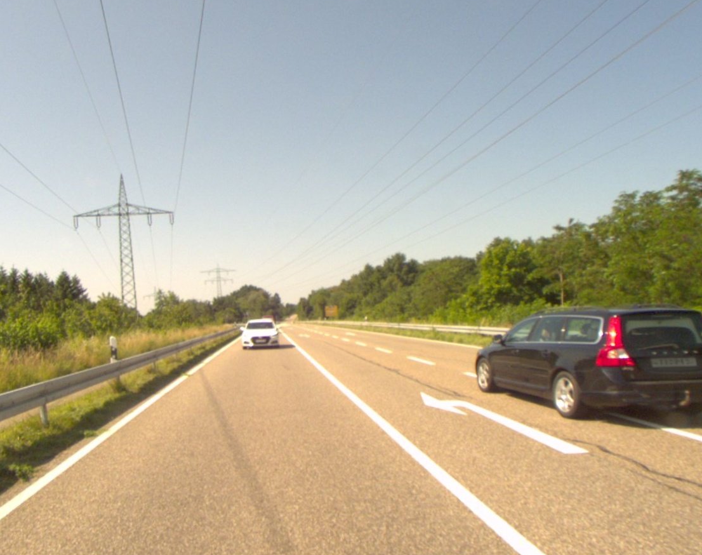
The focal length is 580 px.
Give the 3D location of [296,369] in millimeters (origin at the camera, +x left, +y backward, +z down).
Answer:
(1801, -17385, 2856)

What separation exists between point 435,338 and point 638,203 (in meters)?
12.9

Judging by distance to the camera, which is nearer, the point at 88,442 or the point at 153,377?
the point at 88,442

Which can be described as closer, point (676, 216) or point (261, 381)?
point (261, 381)

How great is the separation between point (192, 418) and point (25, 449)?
3033 mm

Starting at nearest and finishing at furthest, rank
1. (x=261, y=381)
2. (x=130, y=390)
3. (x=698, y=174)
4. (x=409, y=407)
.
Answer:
(x=409, y=407) < (x=130, y=390) < (x=261, y=381) < (x=698, y=174)

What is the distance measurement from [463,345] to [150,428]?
1990 centimetres

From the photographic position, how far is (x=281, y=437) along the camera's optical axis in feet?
25.4

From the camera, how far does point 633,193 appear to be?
108 ft

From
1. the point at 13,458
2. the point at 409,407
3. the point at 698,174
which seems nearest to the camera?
the point at 13,458

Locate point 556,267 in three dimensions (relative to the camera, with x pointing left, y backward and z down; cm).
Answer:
(-1285, -4005, -42)

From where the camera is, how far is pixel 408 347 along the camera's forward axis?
26.4 metres

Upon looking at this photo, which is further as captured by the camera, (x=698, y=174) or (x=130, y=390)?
(x=698, y=174)

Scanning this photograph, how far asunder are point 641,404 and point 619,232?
29688 mm

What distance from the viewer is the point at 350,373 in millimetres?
15773

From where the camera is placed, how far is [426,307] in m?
60.2

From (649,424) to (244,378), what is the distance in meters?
10.7

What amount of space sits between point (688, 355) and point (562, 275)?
33260mm

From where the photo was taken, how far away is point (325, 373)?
16054 mm

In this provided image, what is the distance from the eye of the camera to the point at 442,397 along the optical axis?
1106 cm

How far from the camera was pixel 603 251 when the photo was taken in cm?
3719

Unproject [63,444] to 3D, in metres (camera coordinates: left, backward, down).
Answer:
(3.89, -7.10, 2.24)

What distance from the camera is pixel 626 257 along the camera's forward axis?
31229 mm
